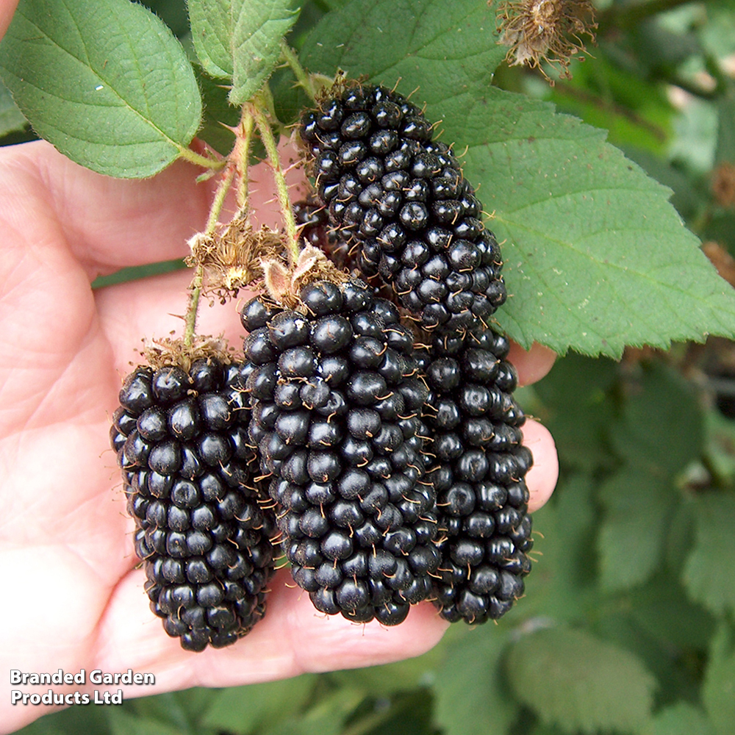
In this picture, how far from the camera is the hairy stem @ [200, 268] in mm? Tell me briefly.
156 millimetres from the camera.
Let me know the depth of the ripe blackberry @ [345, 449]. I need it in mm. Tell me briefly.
Roughly 142 millimetres from the viewpoint.
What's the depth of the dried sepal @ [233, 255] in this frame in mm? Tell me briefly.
153 millimetres.
